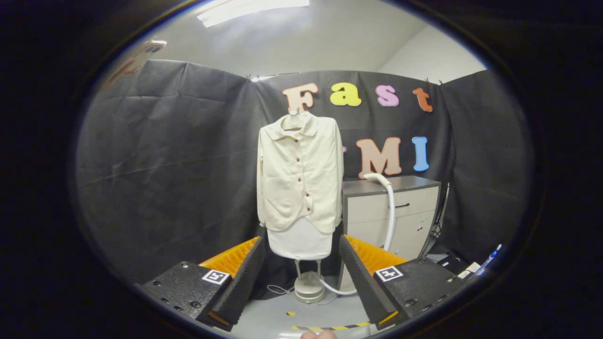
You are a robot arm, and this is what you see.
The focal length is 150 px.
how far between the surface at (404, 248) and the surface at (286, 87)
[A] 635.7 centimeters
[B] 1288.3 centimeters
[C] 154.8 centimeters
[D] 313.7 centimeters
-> [C] 154.8 centimeters
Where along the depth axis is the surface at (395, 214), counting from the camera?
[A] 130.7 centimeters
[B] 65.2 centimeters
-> [B] 65.2 centimeters
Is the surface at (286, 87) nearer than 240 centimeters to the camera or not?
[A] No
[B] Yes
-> [B] Yes
